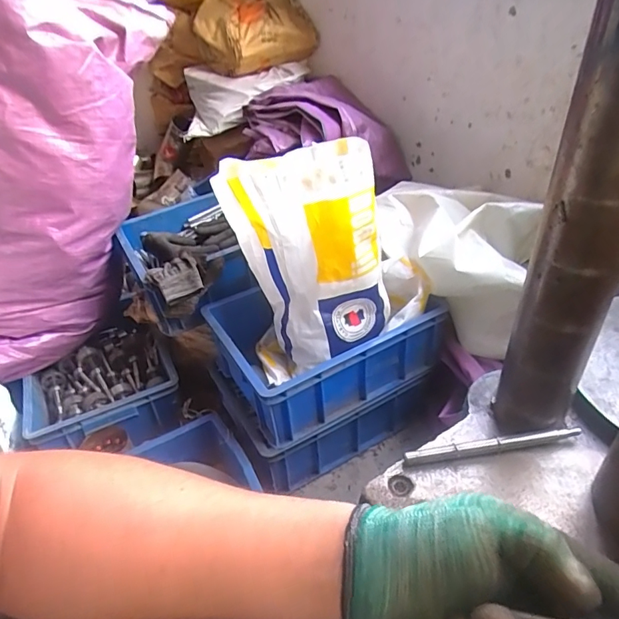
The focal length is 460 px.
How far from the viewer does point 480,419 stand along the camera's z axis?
46.3 cm

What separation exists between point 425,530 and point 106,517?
19.0cm

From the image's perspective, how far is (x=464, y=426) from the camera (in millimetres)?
456

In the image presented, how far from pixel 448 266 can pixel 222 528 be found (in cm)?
62.6

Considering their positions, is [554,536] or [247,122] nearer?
[554,536]

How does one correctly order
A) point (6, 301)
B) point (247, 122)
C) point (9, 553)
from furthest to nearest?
point (247, 122), point (6, 301), point (9, 553)

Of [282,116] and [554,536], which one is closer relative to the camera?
[554,536]

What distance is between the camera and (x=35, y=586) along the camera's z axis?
0.929 ft

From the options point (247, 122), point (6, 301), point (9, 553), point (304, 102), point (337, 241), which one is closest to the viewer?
point (9, 553)

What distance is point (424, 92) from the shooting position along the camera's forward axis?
1110 mm

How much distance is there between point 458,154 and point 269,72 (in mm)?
575

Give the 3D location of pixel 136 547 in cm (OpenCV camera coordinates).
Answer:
(-10.5, 14.5, 28.2)

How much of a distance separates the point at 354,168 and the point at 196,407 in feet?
2.02

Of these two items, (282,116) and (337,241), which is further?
(282,116)

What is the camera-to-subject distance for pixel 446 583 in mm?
235

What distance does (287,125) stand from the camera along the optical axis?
1.09 metres

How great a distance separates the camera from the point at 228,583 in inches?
10.88

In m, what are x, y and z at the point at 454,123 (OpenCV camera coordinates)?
(0.340, -0.435, 1.087)

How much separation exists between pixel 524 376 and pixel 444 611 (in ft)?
0.78

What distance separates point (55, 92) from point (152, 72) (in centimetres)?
80.5

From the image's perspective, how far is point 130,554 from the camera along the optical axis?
0.926ft

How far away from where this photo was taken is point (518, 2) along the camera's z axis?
0.86 metres

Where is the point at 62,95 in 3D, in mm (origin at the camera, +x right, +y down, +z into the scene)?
(-388, -336, 728)
